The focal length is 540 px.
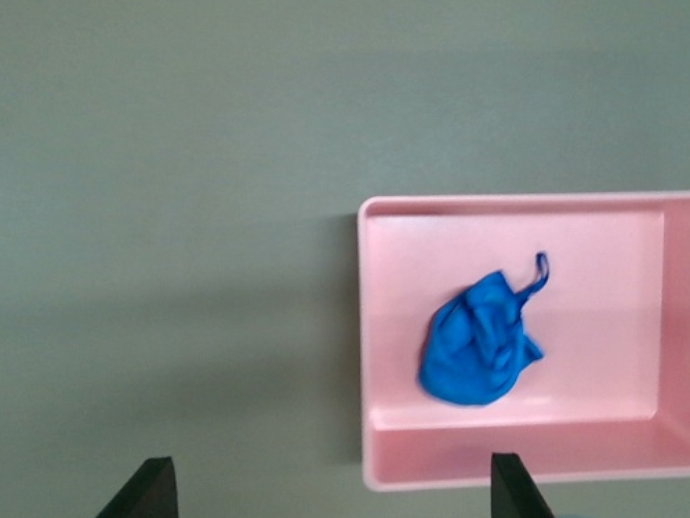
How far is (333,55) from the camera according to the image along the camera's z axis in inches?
19.56

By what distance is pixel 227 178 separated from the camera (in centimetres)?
50.7

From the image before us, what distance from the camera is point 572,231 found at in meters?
0.51

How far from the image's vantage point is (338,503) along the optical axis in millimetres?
536

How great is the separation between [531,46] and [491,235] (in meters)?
0.18

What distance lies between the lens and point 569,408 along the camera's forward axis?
20.91 inches

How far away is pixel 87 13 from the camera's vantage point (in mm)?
494

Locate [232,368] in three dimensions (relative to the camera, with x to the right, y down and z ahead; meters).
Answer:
(-0.109, 0.107, 0.524)

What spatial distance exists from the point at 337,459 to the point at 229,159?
311 millimetres

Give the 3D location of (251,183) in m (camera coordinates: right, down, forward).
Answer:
(-0.087, -0.071, 0.508)

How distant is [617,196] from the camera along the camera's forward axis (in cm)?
43.5

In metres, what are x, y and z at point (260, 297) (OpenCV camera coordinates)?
(-0.081, 0.037, 0.518)

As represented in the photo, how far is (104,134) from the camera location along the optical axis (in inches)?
19.82

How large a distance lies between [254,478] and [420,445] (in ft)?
0.56

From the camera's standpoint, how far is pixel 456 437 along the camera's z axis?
20.26 inches

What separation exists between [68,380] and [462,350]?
38.2cm

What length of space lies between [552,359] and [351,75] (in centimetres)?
34.0

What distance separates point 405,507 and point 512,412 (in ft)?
0.48
